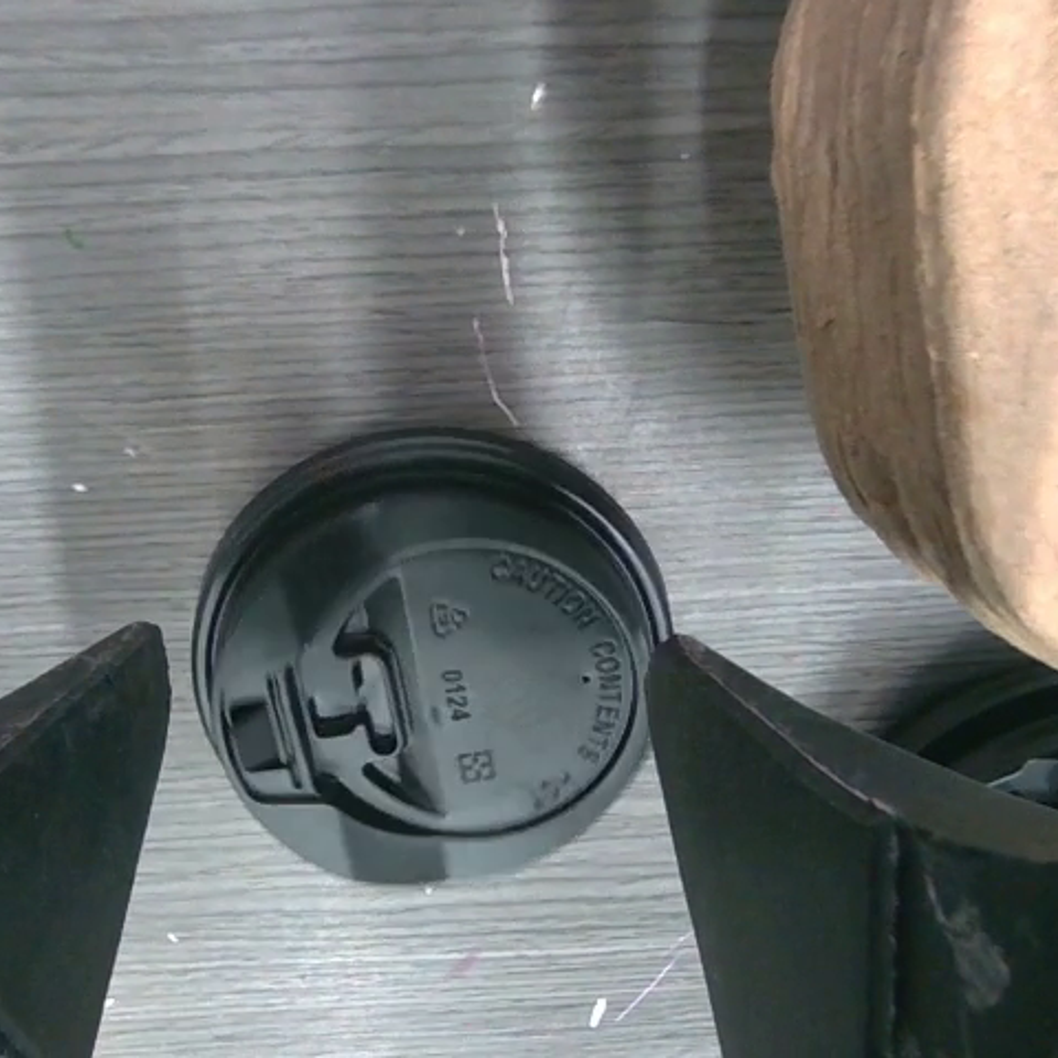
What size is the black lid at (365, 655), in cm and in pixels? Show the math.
Real span ≈ 7.1 cm
Endpoints: (195, 655), (649, 655)
Span in the image = 649 - 195 = 454 px
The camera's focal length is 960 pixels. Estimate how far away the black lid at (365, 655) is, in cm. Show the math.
Distance from the camera = focal length * real span / span in the image = 960 * 7.1 / 454 = 15.0 cm
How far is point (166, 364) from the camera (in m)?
0.165
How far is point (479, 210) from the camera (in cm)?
16.0
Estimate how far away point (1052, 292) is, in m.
0.090
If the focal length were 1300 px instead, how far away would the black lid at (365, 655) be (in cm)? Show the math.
Distance from the camera = focal length * real span / span in the image = 1300 * 7.1 / 454 = 20.3 cm
